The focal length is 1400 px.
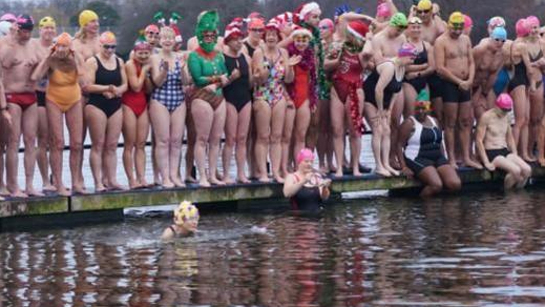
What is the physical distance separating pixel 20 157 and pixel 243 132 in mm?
4259

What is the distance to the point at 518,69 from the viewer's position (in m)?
19.6

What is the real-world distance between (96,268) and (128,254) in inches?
41.8

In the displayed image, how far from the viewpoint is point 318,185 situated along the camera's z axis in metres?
17.2

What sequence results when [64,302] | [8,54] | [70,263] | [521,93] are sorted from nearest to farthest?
[64,302] < [70,263] < [8,54] < [521,93]

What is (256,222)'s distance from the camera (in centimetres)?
1655

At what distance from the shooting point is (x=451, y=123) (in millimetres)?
19315

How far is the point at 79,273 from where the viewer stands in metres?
12.4

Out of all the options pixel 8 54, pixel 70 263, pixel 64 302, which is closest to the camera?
pixel 64 302

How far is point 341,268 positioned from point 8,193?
5065 mm

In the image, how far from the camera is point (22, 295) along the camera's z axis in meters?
11.2

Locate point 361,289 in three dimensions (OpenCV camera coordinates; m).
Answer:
(0.72, 1.10, 11.41)

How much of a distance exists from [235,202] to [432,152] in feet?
9.13

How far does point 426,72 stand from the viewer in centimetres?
1850

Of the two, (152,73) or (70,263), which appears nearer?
(70,263)

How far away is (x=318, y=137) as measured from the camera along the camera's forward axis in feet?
61.5

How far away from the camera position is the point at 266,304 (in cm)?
1079

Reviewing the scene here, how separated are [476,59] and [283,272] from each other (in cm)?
755

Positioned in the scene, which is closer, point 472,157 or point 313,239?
point 313,239

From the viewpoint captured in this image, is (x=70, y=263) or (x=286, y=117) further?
(x=286, y=117)

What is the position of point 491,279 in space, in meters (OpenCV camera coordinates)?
(1.84, 1.05, 11.89)

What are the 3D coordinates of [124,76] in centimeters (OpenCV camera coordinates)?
(-172, -90, 1628)

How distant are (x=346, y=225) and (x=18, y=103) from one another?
156 inches
